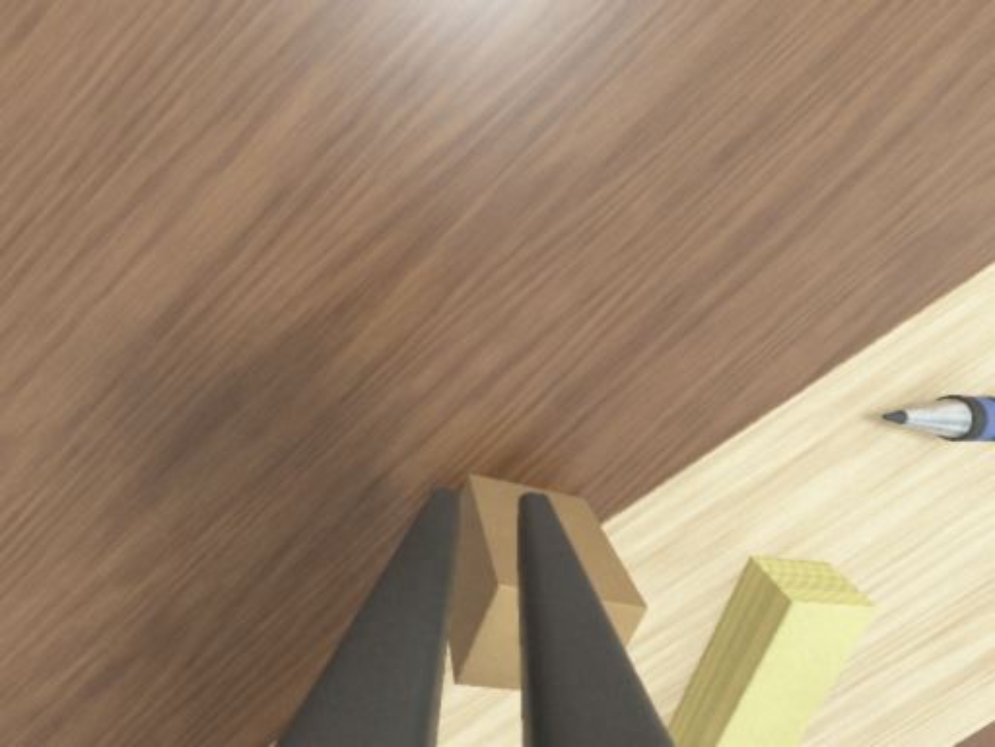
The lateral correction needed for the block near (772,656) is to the right.
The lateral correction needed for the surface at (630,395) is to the right.
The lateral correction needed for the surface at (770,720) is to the right.
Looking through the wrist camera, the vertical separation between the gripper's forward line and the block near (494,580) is 3 cm down.
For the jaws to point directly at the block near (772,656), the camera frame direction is down.
